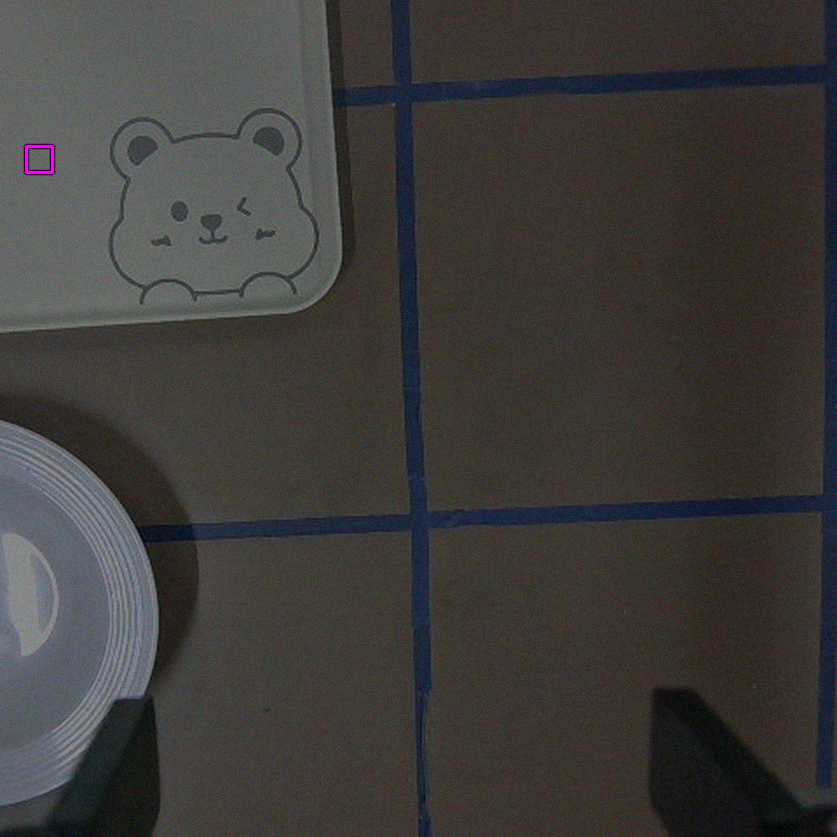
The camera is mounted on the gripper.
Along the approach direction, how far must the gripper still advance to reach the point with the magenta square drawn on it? roughly 12.1 inches
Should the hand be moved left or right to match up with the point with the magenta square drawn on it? left
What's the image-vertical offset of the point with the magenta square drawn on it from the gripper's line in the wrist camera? up by 6.6 inches
